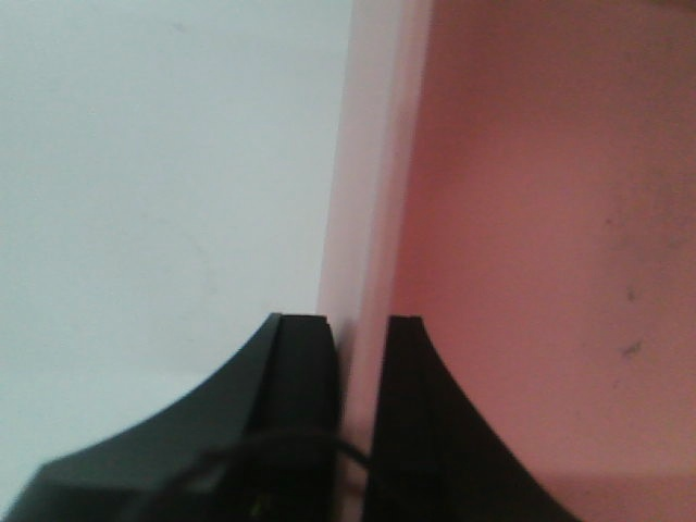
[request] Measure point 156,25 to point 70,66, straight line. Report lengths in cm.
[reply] 3.8 cm
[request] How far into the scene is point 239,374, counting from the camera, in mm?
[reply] 89 mm
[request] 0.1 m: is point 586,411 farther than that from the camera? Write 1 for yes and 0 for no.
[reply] 1
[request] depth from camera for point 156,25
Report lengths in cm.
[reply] 22.4 cm
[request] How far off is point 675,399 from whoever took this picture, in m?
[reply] 0.201 m
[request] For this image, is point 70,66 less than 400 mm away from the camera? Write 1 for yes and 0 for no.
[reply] 1
